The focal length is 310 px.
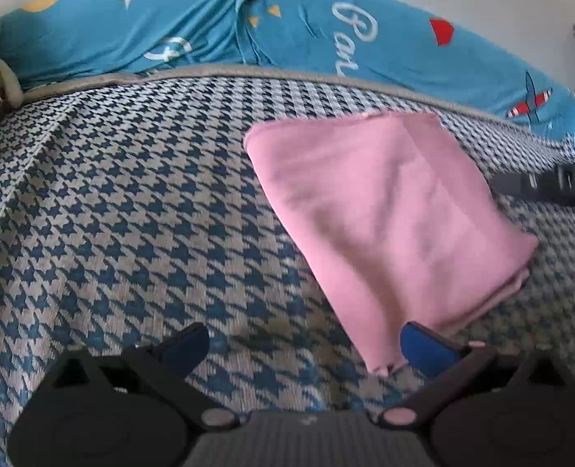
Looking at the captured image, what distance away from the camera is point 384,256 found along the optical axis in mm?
205

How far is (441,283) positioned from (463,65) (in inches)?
20.26

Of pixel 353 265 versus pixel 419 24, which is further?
pixel 419 24

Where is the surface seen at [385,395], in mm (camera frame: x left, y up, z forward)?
(-53, -89, 148)

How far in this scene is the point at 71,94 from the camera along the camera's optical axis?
342 mm

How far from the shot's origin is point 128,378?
7.6 cm

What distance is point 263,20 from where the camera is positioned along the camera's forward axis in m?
0.389

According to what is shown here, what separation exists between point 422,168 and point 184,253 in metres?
0.213

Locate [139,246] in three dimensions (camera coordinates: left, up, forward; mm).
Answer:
(102, -8, 196)

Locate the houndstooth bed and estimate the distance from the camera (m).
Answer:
(116, 200), 0.221 m

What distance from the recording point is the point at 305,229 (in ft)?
0.674

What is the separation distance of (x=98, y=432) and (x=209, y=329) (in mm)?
119

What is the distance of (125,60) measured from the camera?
1.225 feet

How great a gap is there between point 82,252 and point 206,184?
4.43 inches

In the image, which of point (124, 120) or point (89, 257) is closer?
point (89, 257)

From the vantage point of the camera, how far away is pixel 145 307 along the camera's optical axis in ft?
0.546

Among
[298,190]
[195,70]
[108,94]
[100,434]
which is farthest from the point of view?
[195,70]

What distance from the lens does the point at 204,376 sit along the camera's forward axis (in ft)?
0.476
